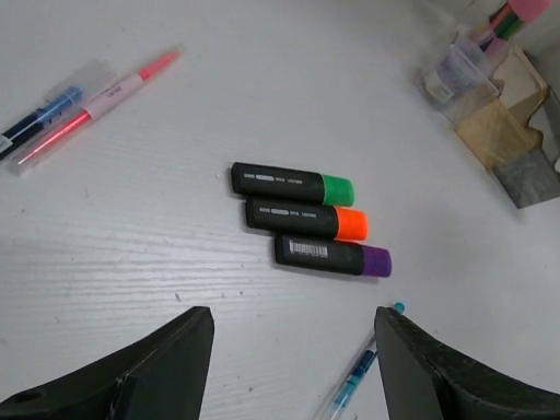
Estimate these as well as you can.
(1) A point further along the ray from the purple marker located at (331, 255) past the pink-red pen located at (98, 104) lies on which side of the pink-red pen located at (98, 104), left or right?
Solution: left
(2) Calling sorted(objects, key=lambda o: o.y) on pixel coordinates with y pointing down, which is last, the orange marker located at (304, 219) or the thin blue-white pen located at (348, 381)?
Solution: the thin blue-white pen
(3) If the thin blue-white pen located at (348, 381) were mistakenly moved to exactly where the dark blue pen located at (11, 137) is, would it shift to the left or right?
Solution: left
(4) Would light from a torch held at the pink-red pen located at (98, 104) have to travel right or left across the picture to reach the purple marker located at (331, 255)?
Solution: right
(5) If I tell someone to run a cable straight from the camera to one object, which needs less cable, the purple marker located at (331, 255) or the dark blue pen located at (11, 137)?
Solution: the dark blue pen
